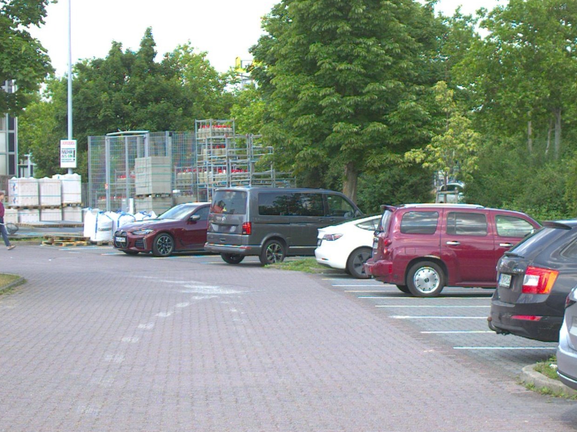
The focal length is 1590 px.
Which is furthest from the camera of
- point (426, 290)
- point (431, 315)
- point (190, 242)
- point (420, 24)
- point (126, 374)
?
point (420, 24)

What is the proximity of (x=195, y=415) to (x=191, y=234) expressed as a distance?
32.0 m

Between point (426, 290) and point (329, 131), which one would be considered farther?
point (329, 131)

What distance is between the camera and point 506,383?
1400 centimetres

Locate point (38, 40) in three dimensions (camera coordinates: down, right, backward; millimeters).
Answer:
(-3205, -4575, -29155)

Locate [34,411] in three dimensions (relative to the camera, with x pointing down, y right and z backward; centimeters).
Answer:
(146, -190, -1189)

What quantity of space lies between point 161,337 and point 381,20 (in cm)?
2953

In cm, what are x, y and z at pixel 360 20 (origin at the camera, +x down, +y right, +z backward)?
(-573, 213, -4708)

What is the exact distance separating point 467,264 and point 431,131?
19.8 meters

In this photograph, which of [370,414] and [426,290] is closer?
[370,414]

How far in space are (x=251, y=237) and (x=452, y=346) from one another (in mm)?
21712

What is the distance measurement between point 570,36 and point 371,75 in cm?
2265

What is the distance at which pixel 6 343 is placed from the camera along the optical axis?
17597 mm

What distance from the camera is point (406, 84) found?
153 feet

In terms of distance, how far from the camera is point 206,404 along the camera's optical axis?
12.4m

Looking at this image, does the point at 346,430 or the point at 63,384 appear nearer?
the point at 346,430

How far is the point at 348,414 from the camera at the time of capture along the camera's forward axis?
11.9m

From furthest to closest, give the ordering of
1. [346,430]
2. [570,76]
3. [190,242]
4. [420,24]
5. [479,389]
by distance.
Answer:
[570,76] > [420,24] > [190,242] > [479,389] > [346,430]

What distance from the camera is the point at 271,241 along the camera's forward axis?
1538 inches

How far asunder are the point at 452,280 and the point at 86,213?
33879 millimetres

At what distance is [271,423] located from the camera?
11311 mm

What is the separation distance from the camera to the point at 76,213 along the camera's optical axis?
58728 mm

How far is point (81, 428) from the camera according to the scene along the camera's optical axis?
1089cm
